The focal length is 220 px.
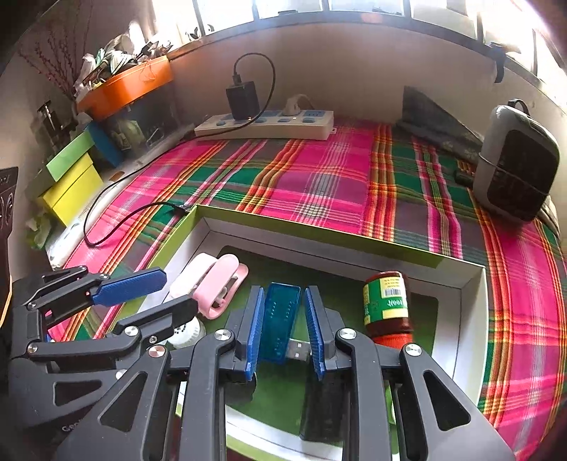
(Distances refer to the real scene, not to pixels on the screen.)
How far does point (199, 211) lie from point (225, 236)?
34 millimetres

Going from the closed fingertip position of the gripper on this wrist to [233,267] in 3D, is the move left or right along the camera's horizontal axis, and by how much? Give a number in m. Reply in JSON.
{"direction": "left", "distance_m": 0.035}

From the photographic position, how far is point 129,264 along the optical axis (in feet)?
0.660

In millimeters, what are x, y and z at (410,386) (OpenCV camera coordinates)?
(42, 48, 49)

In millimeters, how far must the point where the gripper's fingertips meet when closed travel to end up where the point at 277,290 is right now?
13

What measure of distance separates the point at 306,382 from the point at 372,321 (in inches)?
2.20

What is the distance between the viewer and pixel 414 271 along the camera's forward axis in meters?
0.135

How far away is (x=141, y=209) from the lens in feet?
0.819

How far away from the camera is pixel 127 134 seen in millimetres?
367

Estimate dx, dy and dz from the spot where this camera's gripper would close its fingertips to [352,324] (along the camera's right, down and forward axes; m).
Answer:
(0.046, 0.022, 0.005)

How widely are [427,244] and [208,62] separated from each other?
1.714 feet

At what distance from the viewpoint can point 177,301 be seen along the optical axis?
4.34 inches

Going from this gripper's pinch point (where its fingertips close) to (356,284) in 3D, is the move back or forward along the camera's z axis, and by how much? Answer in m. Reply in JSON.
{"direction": "forward", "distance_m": 0.022}

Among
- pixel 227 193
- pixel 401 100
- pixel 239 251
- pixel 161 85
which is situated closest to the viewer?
pixel 239 251

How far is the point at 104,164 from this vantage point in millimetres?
401

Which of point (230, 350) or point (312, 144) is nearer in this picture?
point (230, 350)

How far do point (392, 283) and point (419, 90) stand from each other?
0.339 meters

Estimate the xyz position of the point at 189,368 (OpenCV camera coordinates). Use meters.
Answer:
(-0.033, 0.046, 0.062)

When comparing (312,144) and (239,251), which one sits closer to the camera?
(239,251)

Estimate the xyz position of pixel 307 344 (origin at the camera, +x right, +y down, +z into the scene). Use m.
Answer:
(0.015, 0.064, 0.120)

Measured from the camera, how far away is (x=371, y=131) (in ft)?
1.022

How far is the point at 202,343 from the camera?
0.239ft

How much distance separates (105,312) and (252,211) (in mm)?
197

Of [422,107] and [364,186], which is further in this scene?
[422,107]

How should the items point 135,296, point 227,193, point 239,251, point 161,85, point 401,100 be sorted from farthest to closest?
point 161,85 > point 401,100 > point 227,193 > point 239,251 > point 135,296

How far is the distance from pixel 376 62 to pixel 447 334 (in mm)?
388

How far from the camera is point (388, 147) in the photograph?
0.275 meters
